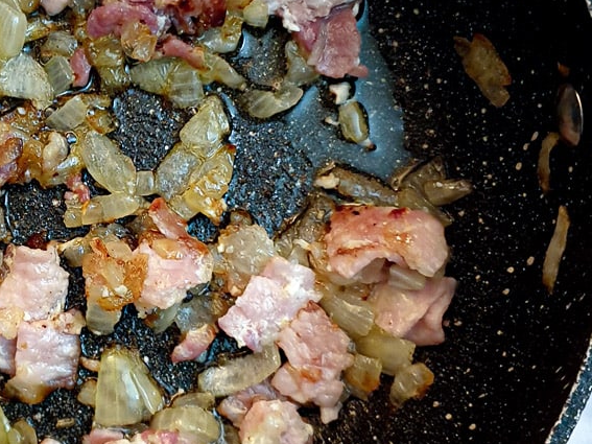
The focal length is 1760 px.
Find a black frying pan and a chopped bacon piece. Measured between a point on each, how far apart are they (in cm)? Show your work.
Black frying pan: pixel (420, 101), depth ≈ 47.1 cm
Chopped bacon piece: pixel (382, 242), depth ≈ 46.1 cm
Gap in the image plane ≈ 3.9 cm
Depth gap = 47.1 - 46.1 = 1.0 cm
Straight-line distance = √(gap in the image plane² + depth gap²) = √(3.9² + 1.0²) = 4.0 cm
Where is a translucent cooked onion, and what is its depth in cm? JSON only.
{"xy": [241, 372], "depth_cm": 47.1}
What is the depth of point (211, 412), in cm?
47.1
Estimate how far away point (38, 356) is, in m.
0.468
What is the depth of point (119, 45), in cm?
46.8
